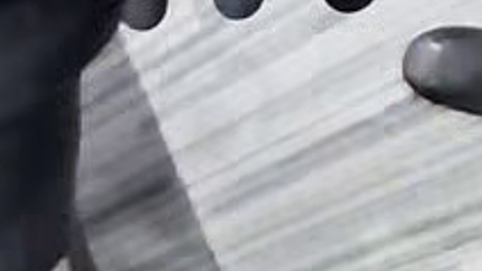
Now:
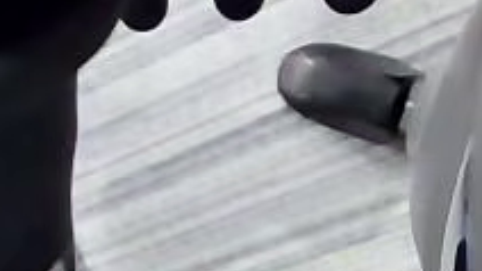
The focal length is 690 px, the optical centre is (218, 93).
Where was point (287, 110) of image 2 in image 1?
[415, 97]
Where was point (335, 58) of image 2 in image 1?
[465, 40]
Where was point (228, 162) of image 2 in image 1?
[356, 153]
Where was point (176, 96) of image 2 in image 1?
[299, 90]
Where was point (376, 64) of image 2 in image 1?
out of view
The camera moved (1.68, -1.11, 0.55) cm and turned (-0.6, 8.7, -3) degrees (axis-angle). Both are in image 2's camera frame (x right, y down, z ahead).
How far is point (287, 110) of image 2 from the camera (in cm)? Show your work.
Match in image 1: (415, 97)
Lens distortion: small
Without the rotation = (415, 97) rotated by (0.6, -8.7, 3) degrees = (305, 97)
Shift in x = 305 − 287 = 18 px
Pixels from centre = 305 − 218 = 87 px
Depth = (focal length × move right − pixels from centre × move ahead) ÷ shift = (690 × 1.68 − 87 × 0.55) ÷ 18 = (1159.2 − 47.85) ÷ 18 = 1111.35 ÷ 18 = 61.7 cm
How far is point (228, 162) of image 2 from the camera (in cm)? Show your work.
Match in image 1: (356, 153)
Lens distortion: small
Without the rotation = (356, 153) rotated by (0.6, -8.7, 3) degrees = (246, 149)
Shift in x = 246 − 228 = 18 px
Pixels from centre = 246 − 218 = 28 px
Depth = (focal length × move right − pixels from centre × move ahead) ÷ shift = (690 × 1.68 − 28 × 0.55) ÷ 18 = (1159.2 − 15.4) ÷ 18 = 1143.8 ÷ 18 = 63.5 cm
